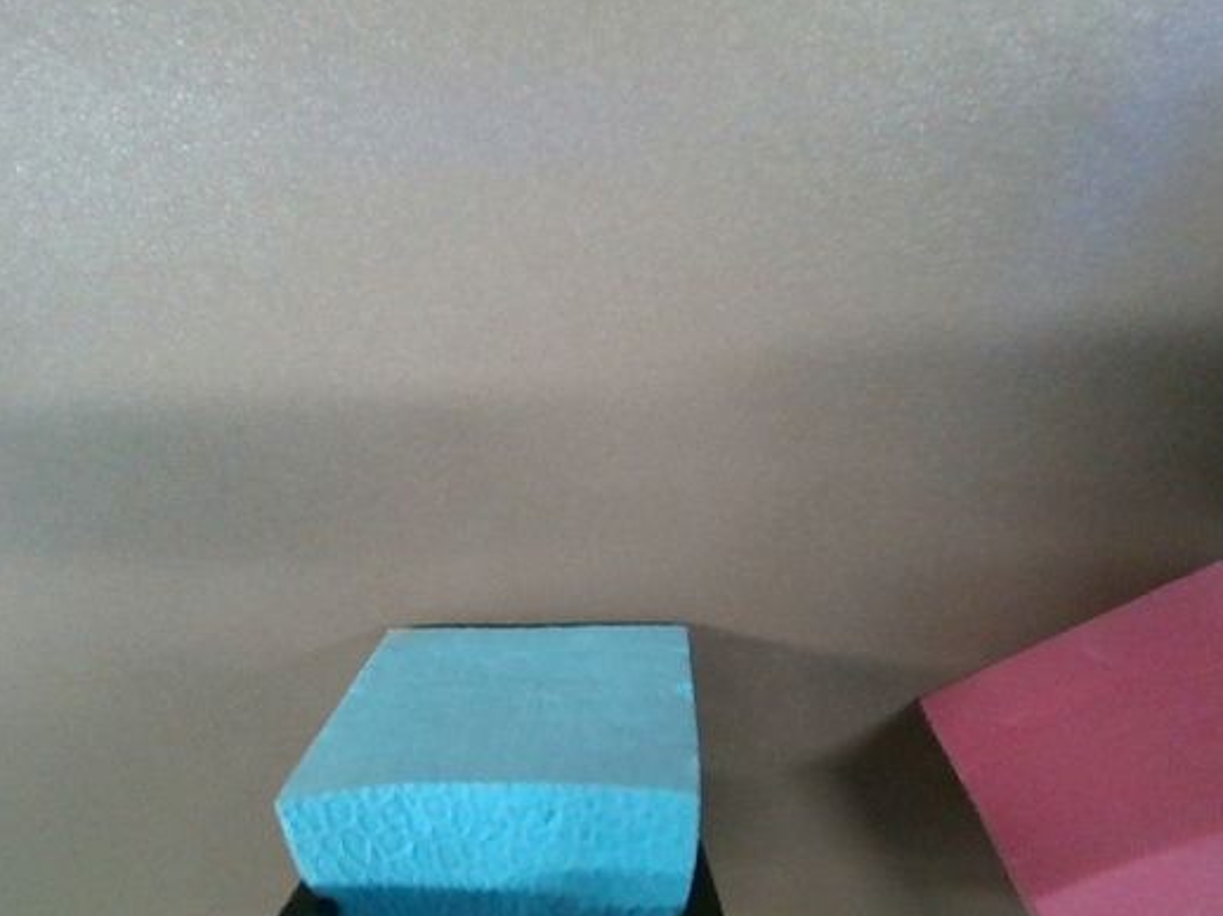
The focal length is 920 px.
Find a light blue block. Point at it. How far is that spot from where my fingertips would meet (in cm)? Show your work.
Where the fingertips would meet: pixel (514, 913), depth ≈ 16.4 cm
Light blue block: pixel (494, 803), depth ≈ 12.3 cm
Forward = object depth − fingertip depth = 12.3 − 16.4 = -4.1 cm
Right of the fingertips ≈ 0.0 cm
Down from the fingertips ≈ -3.1 cm
Total distance = √(forward² + right² + down²) = √((-4.1)² + 0.0² + (-3.1)²) = 5.1 cm
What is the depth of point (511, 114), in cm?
15.2
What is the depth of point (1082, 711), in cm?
15.0
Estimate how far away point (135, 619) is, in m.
0.19
